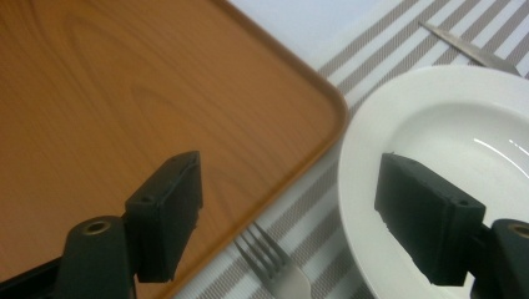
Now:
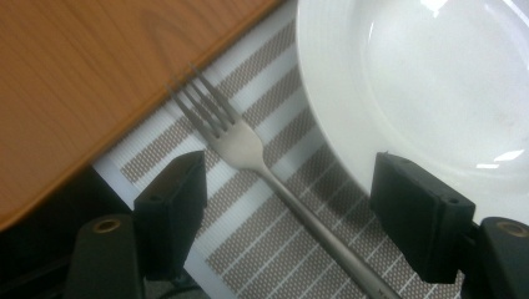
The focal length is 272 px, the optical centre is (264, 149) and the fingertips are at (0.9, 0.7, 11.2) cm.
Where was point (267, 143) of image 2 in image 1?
[313, 282]
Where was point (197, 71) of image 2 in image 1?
[253, 218]
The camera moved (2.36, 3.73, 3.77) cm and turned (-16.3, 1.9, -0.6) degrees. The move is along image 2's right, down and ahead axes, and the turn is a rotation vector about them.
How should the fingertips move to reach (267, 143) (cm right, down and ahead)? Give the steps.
Same point in image 1: (313, 282)
Lens distortion: small
Without the rotation = (313, 282) rotated by (16.3, -1.9, 0.6) degrees = (299, 196)
Shift in y = 196 - 143 = 53 px
Pixels from centre = 196 - 149 = 47 px
Depth = (focal length × move down - pixels from centre × move ahead) / shift = (272 × 3.73 - 47 × 3.77) / 53 = (1014.56 - 177.19) / 53 = 837.37 / 53 = 15.8 cm
Right of the camera = (x - centre x) × depth / focal length = (267 - 264) × 15.8 / 272 = 0.2 cm
Down from the camera = (y - centre y) × depth / focal length = (143 - 149) × 15.8 / 272 = -0.3 cm
From the fingertips = (right, down, depth) - fingertips = (0.2, -0.3, 15.8) - (0.9, 0.7, 11.2) = (-0.7, -1.0, 4.6) cm
Is that point where the fingertips would close? no
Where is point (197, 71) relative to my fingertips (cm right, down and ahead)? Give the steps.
Same point in image 1: (253, 218)
Lens distortion: small
Without the rotation = (253, 218) rotated by (16.3, -1.9, 0.6) degrees = (244, 139)
Shift in y = 139 - 71 = 68 px
Pixels from centre = 139 - 149 = -10 px
Depth = (focal length × move down - pixels from centre × move ahead) / shift = (272 × 3.73 - (-10) × 3.77) / 68 = (1014.56 - (-37.7)) / 68 = 1052.26 / 68 = 15.5 cm
Right of the camera = (x - centre x) × depth / focal length = (197 - 264) × 15.5 / 272 = -3.8 cm
Down from the camera = (y - centre y) × depth / focal length = (71 - 149) × 15.5 / 272 = -4.4 cm
From the fingertips = (right, down, depth) - fingertips = (-3.8, -4.4, 15.5) - (0.9, 0.7, 11.2) = (-4.7, -5.1, 4.3) cm
Is that point where the fingertips would close? no
